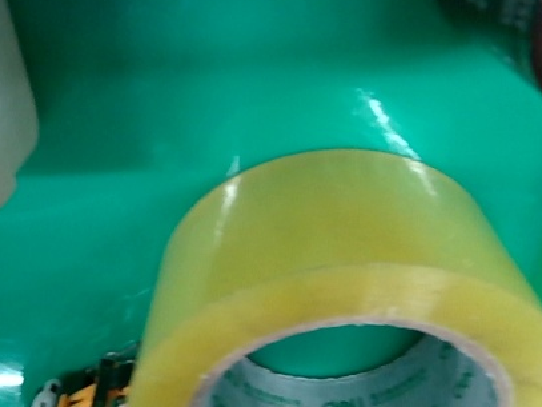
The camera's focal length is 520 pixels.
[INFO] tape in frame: 1.
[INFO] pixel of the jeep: Not visible.
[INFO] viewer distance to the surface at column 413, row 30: 12 centimeters.
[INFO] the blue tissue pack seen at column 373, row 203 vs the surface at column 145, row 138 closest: No blue tissue pack in view.
